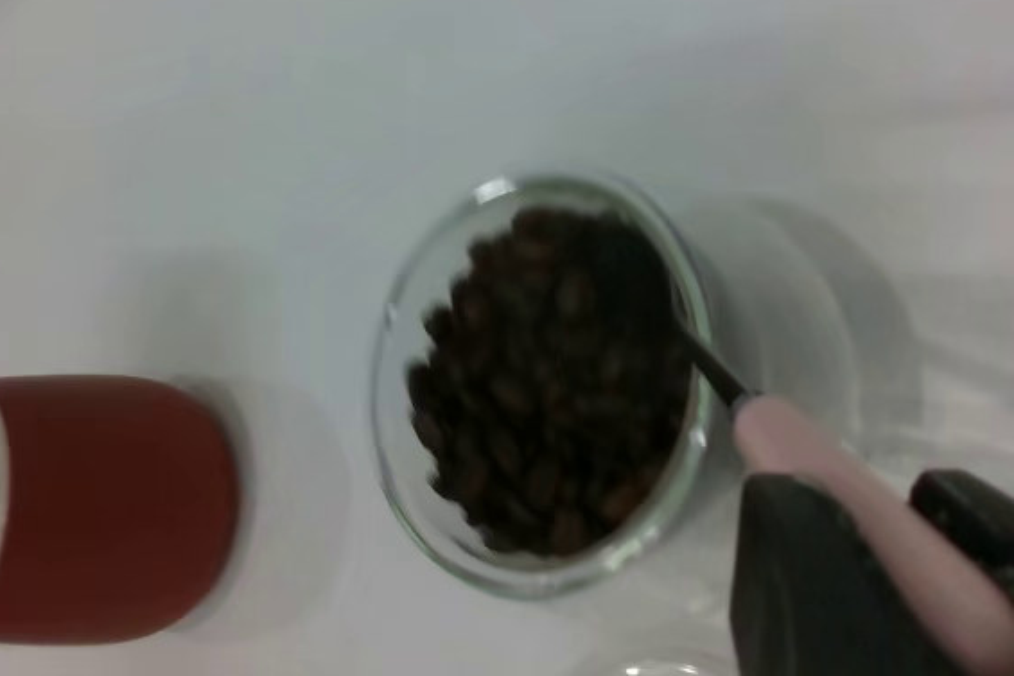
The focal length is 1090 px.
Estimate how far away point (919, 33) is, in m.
0.262
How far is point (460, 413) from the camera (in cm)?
23.7
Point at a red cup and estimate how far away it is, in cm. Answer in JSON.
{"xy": [67, 515], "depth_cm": 34.0}
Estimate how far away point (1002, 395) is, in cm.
23.5
